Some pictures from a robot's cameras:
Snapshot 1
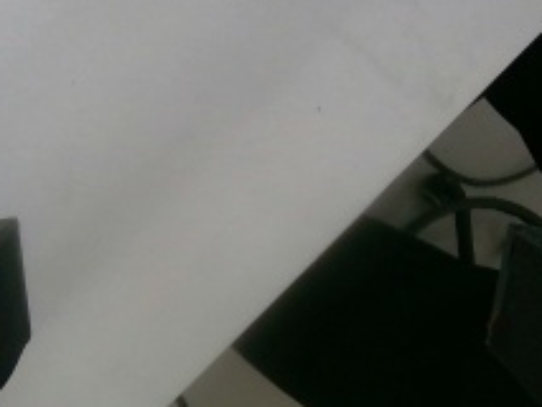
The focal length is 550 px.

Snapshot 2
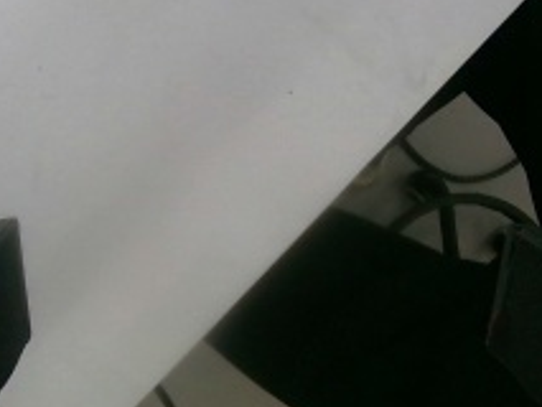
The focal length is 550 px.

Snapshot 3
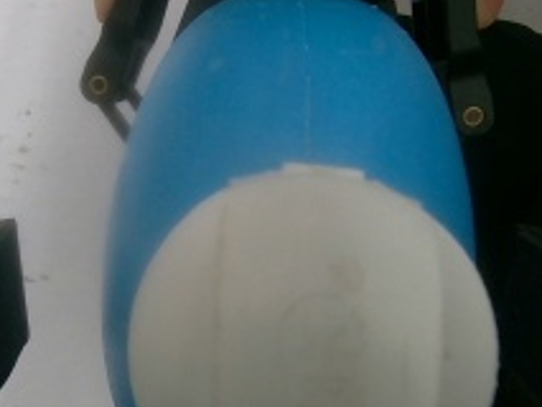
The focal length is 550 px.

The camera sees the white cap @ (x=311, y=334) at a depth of 4.4 cm.
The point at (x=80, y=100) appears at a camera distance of 32.1 cm.
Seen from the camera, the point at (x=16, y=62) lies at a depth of 31.6 cm.
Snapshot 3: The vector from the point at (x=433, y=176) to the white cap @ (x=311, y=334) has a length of 3.0 cm.
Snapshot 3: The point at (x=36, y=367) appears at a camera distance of 30.7 cm.
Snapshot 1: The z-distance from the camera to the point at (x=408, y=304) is 42.4 cm.
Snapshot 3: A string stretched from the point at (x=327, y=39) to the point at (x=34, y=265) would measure 28.8 cm.
